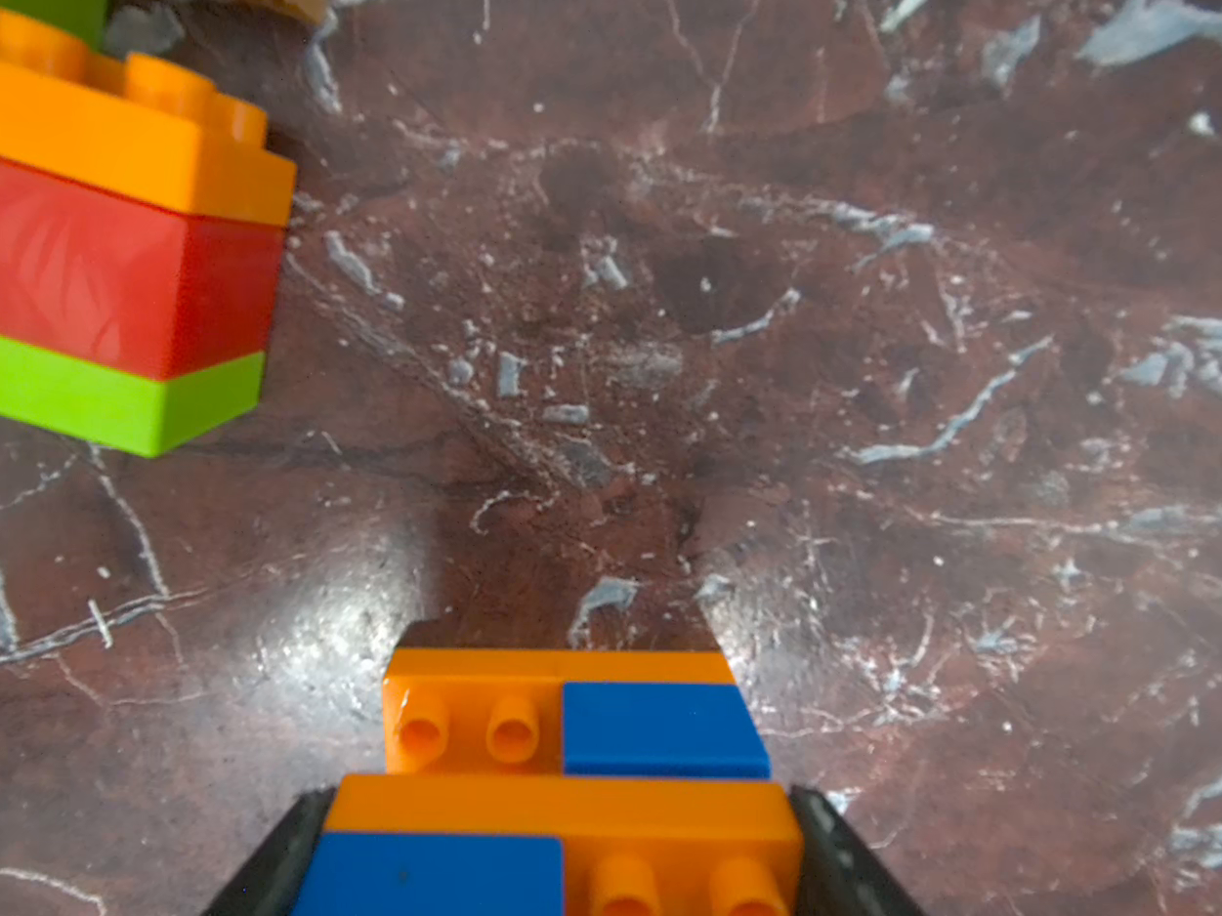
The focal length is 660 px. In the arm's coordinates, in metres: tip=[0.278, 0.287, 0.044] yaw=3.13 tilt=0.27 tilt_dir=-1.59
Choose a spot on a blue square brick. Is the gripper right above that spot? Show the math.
Blue square brick: pixel (417, 915)
Spot straight below the gripper: (559, 823)
Error right in the picture ≈ -0.015 m
Error up in the picture ≈ 0.008 m (as if seen from straight overhead; perspective puts the point's pixel below the landing spot)
Picture right, in the arm's axes = (cos(yaw), sin(yaw)) = (cos(3.13), sin(3.13)) = (-1.000, 0.012)
Picture up, in the arm's axes = (-sin(yaw), cos(yaw)) = (-0.012, -1.000)
Move = error right · picture right + error up · picture up = -0.015 · (-1.000, 0.012) + 0.008 · (-0.012, -1.000) = (0.015, -0.008) m
Target = tip + move = (0.278, 0.287) + (0.015, -0.008) = (0.293, 0.279) m
Length of the move = √(0.015² + (-0.008)²) = 0.017 m
Lined up (within 0.02 m)? 0.017 < 0.02, so yes
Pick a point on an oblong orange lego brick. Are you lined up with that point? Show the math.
Oblong orange lego brick: pixel (39, 105)
Spot straight below the gripper: (559, 823)
Error right in the picture ≈ -0.060 m
Error up in the picture ≈ 0.088 m
Picture right, in the arm's axes = (cos(yaw), sin(yaw)) = (cos(3.13), sin(3.13)) = (-1.000, 0.012)
Picture up, in the arm's axes = (-sin(yaw), cos(yaw)) = (-0.012, -1.000)
Move = error right · picture right + error up · picture up = -0.060 · (-1.000, 0.012) + 0.088 · (-0.012, -1.000) = (0.059, -0.089) m
Target = tip + move = (0.278, 0.287) + (0.059, -0.089) = (0.337, 0.198) m
Length of the move = √(0.059² + (-0.089)²) = 0.107 m
Lined up (within 0.02 m)? 0.107 ≥ 0.02, so no
